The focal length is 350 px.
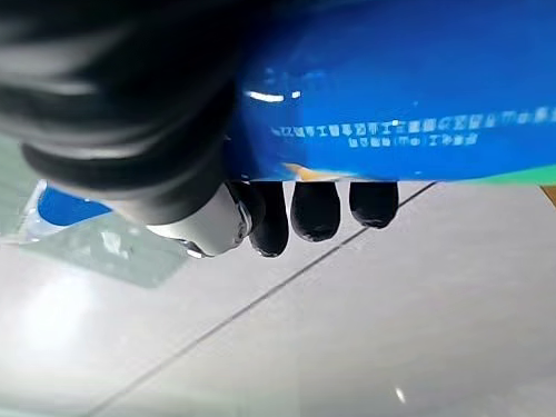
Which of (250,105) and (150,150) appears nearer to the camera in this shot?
(150,150)

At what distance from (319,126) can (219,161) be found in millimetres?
28

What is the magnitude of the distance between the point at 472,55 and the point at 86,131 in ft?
0.235

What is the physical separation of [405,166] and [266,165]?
39 millimetres

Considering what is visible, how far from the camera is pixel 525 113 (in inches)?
2.72

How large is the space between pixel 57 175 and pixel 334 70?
0.205ft

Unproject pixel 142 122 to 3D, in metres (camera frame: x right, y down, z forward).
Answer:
(-0.024, -0.016, 0.065)

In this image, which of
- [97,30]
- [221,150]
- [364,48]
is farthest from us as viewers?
[221,150]

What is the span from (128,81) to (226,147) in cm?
4.2

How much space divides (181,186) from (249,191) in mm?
37

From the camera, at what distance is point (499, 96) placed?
0.225ft

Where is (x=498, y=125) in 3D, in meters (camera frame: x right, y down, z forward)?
(0.046, -0.017, 0.073)

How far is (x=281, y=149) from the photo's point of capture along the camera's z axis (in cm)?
9.9

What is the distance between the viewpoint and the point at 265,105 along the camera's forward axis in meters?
0.090

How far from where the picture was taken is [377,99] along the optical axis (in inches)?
3.13

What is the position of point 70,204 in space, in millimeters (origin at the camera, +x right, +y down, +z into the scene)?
(-85, -2, 147)

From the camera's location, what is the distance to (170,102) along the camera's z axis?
0.066 m

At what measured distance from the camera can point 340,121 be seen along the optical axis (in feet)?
0.286

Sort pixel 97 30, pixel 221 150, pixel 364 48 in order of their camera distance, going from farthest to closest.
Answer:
pixel 221 150, pixel 364 48, pixel 97 30

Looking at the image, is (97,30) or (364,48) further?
(364,48)

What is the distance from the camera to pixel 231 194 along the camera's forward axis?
108 mm

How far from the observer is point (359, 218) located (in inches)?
5.81
